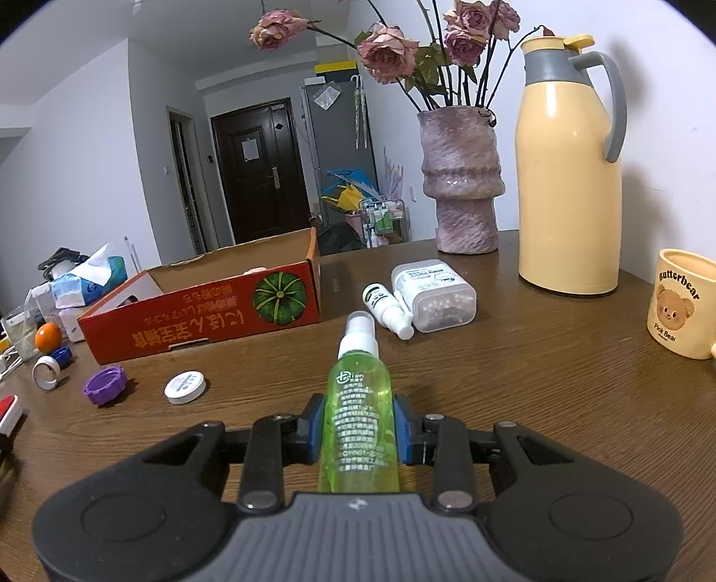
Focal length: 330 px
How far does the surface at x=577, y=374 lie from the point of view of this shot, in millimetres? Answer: Looks like 218 millimetres.
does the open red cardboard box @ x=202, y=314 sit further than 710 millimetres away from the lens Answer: No.
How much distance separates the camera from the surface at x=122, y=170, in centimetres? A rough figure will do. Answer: That's 207 centimetres.
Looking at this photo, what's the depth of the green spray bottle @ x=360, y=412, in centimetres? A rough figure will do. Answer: About 12 centimetres.
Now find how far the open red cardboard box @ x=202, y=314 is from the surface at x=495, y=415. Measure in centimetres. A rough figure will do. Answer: Approximately 31 centimetres.
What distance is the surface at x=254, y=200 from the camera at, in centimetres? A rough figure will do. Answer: Around 441 centimetres.
